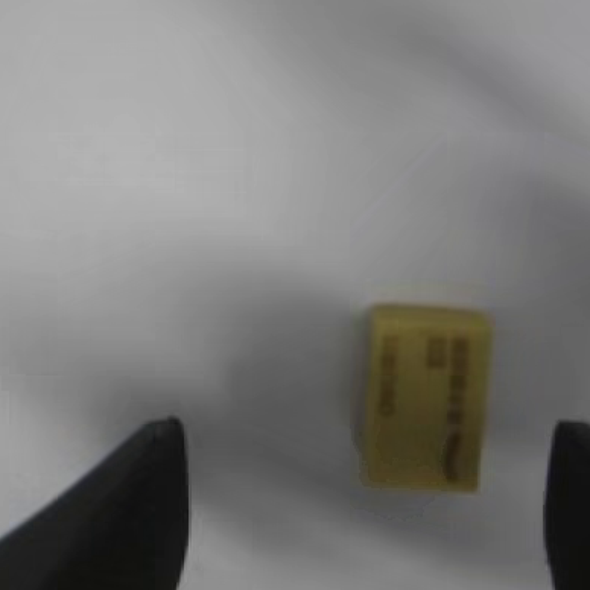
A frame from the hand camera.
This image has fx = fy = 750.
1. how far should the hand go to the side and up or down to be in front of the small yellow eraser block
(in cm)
right 1.1 cm, up 1.5 cm
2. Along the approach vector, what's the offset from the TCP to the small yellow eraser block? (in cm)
2.1 cm
